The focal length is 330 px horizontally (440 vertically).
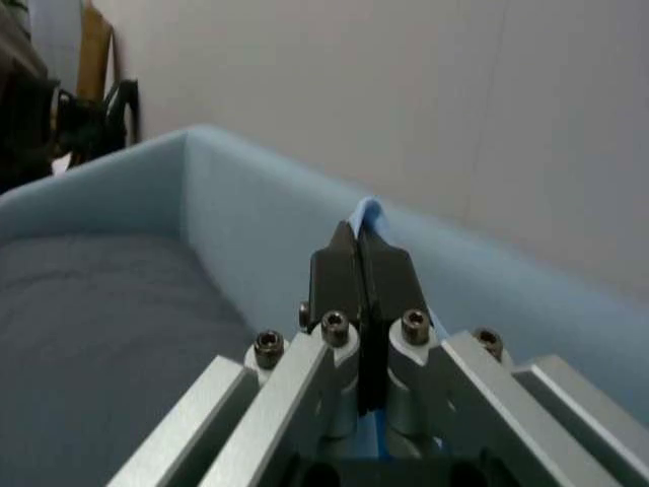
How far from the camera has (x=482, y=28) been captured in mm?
580

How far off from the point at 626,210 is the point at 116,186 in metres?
1.473

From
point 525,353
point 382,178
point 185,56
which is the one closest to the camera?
point 525,353

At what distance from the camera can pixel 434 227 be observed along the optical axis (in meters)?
0.577

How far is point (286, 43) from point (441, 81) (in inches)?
22.06

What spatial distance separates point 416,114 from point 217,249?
0.804 meters

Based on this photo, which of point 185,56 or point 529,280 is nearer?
point 529,280

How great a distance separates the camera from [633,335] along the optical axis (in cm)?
36.9

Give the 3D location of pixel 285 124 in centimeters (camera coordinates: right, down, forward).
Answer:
(-11.6, -29.1, 105.5)

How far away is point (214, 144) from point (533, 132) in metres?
1.006

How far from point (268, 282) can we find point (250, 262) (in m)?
0.104

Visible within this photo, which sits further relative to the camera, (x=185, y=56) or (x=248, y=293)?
(x=185, y=56)

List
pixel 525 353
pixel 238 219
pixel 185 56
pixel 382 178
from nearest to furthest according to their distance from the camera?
pixel 525 353 → pixel 382 178 → pixel 238 219 → pixel 185 56

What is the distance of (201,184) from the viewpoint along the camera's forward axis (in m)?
1.296

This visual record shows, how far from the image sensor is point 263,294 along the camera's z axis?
3.159 ft

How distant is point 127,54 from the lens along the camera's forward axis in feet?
8.797

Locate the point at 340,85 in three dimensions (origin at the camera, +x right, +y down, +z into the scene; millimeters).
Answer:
(49, -312, 858)

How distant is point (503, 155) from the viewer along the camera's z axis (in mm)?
569

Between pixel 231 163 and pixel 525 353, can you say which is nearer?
pixel 525 353

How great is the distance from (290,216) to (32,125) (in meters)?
1.445

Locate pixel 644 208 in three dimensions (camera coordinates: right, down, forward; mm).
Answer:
(434, -37, 436)

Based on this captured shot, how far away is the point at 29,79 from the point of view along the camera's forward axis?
141.1 cm

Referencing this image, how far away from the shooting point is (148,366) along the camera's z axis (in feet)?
2.144
